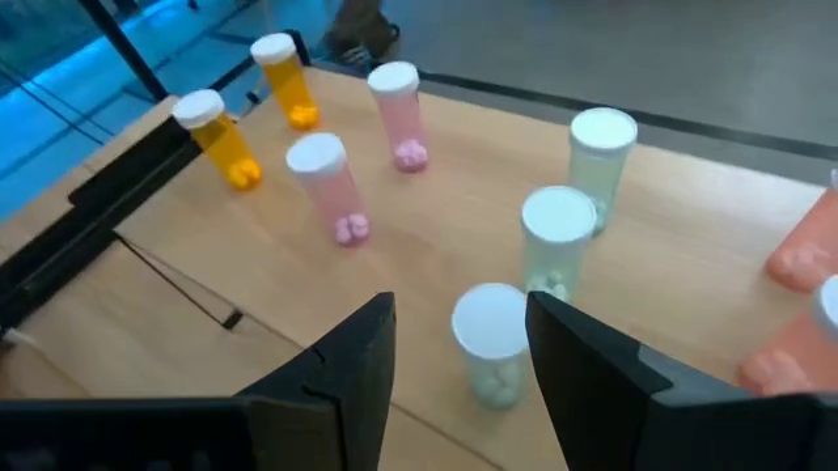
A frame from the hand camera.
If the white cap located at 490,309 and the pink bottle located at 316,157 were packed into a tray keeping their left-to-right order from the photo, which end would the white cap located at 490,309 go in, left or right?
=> right
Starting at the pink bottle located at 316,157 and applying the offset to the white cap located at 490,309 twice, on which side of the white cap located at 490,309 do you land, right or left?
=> right
